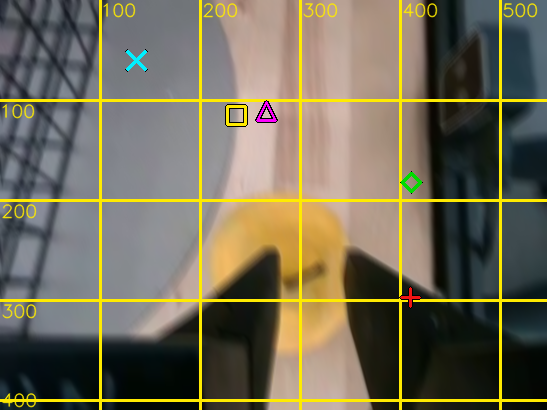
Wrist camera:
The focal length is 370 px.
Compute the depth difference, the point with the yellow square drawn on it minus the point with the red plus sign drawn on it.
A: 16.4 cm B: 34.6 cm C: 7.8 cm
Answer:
A: 16.4 cm
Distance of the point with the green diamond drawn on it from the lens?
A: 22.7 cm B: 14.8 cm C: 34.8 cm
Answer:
A: 22.7 cm
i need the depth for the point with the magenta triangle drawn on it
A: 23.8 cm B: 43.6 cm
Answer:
A: 23.8 cm
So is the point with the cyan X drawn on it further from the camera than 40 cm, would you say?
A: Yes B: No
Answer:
B: No
